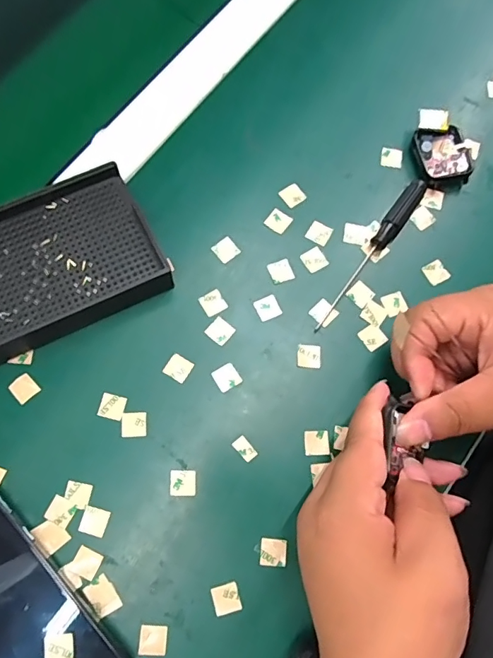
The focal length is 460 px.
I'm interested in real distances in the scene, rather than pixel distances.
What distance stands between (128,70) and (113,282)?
225 millimetres

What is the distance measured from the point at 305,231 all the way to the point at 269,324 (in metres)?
0.075

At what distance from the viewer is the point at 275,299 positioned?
1.047 feet

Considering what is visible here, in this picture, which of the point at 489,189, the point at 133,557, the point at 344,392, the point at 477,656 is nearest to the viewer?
the point at 477,656

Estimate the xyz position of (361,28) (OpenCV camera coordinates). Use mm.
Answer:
(88, -231, 400)

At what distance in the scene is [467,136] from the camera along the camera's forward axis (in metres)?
0.380

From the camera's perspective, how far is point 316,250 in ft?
1.096

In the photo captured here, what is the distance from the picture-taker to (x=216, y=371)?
298mm

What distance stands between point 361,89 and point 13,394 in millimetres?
340

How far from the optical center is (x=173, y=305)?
1.023 feet

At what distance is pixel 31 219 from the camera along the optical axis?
31.1cm

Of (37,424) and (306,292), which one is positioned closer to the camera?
(37,424)

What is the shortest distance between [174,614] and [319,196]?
296mm

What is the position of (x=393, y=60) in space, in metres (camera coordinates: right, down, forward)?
(0.112, -0.203, 0.392)

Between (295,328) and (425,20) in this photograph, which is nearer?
(295,328)

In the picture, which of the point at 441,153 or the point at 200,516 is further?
the point at 441,153

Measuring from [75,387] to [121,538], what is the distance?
99mm

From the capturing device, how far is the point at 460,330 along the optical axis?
0.826 feet

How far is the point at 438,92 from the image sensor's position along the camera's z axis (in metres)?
0.392

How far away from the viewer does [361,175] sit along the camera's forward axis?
362 mm

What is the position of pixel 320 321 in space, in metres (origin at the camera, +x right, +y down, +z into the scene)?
(0.049, -0.003, 0.316)

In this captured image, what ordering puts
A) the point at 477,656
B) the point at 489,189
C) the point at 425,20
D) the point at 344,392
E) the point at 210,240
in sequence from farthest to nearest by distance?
the point at 425,20, the point at 489,189, the point at 210,240, the point at 344,392, the point at 477,656

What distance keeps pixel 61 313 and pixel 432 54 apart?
0.347 meters
